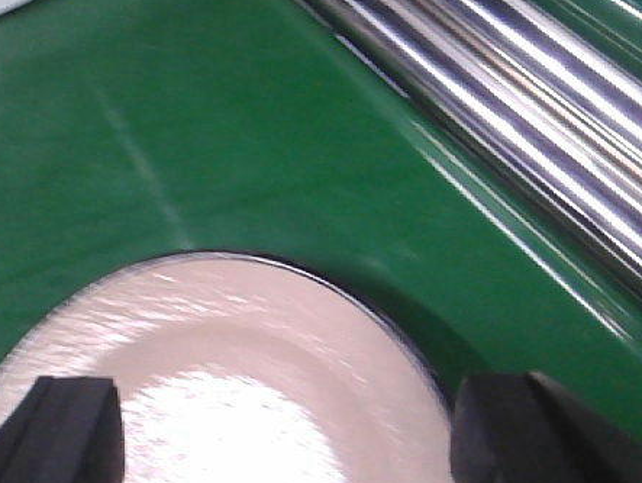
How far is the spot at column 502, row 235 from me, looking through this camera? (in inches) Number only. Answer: 12.8
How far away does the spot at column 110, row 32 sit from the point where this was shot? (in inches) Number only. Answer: 16.0
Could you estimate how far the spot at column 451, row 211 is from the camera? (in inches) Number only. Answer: 13.0
